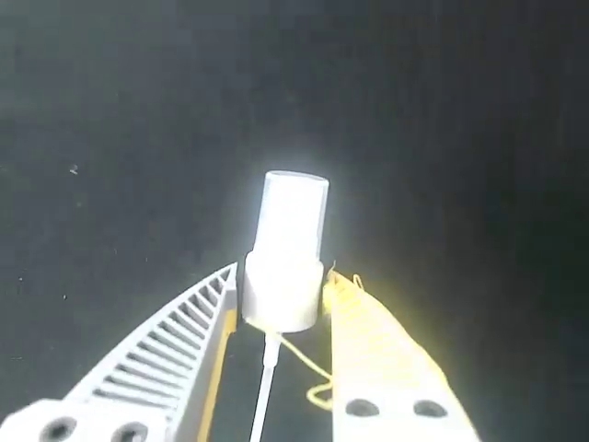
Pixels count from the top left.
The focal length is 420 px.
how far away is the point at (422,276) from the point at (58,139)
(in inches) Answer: 13.0
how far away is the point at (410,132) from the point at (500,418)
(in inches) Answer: 6.6
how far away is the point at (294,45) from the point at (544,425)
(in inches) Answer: 10.8
